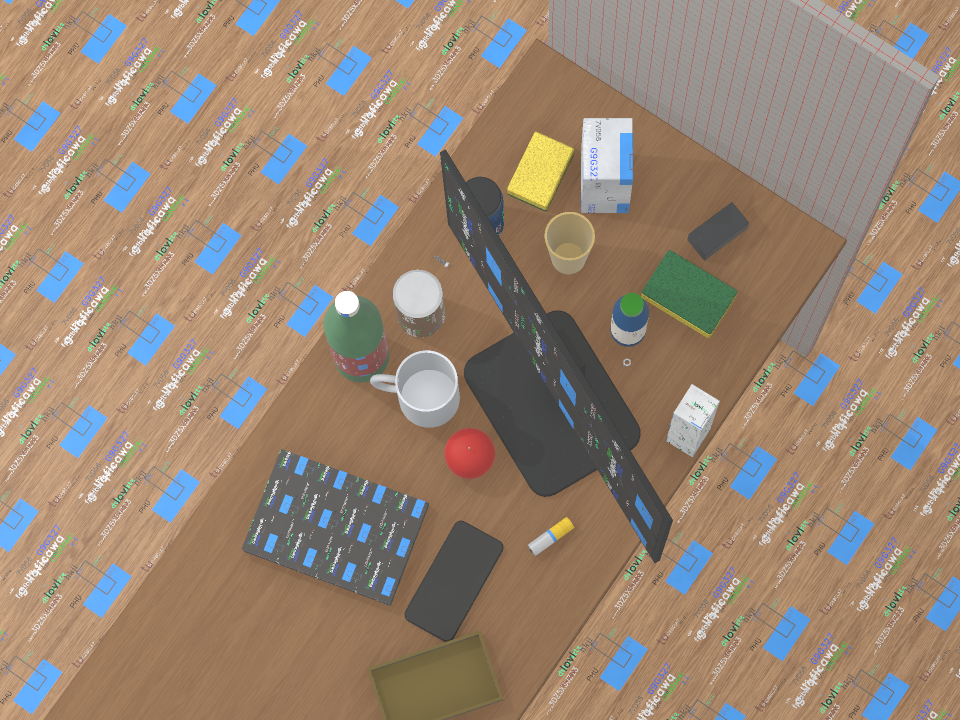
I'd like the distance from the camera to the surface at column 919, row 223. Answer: About 15 ft.
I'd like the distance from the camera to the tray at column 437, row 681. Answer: About 12 ft.
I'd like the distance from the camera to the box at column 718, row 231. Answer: About 12 ft.
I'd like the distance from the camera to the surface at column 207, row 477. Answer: About 15 ft.
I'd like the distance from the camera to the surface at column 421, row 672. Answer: About 12 ft.
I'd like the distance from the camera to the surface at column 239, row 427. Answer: About 15 ft.
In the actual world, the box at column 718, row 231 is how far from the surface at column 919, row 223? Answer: About 3 ft.
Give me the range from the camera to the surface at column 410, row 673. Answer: About 12 ft.
